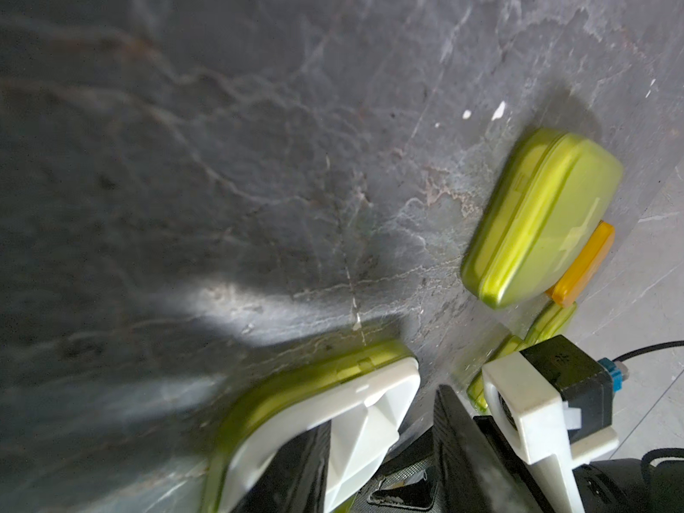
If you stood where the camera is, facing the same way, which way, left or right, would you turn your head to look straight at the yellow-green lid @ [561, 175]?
right

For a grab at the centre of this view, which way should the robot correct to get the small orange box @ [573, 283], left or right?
right

